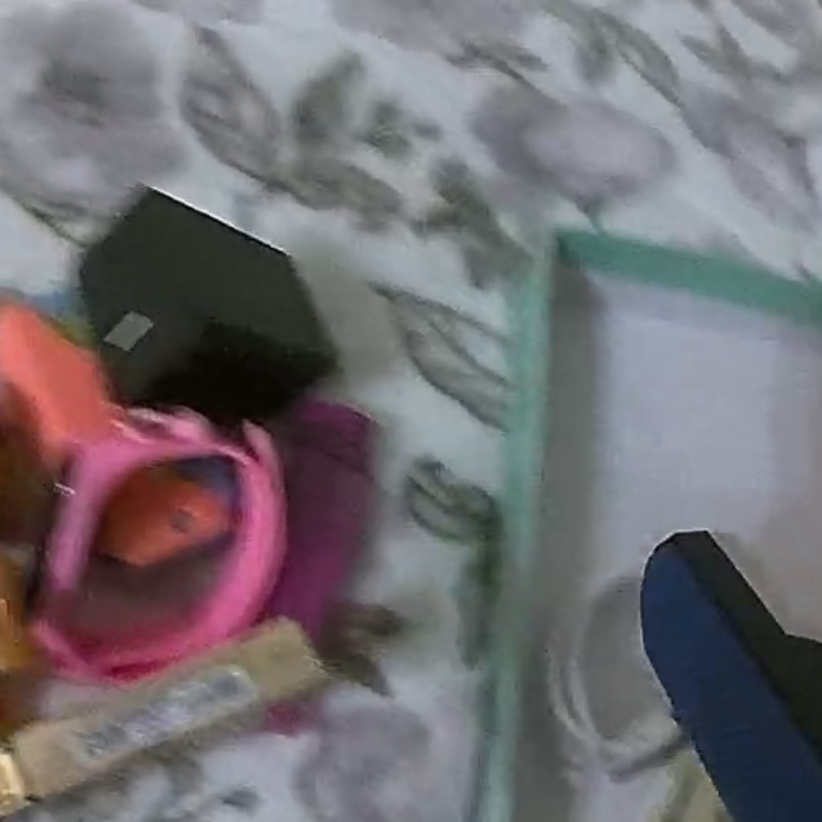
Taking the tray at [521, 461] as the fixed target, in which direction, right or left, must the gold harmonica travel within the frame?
right
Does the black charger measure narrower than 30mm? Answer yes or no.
no
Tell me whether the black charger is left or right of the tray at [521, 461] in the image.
left
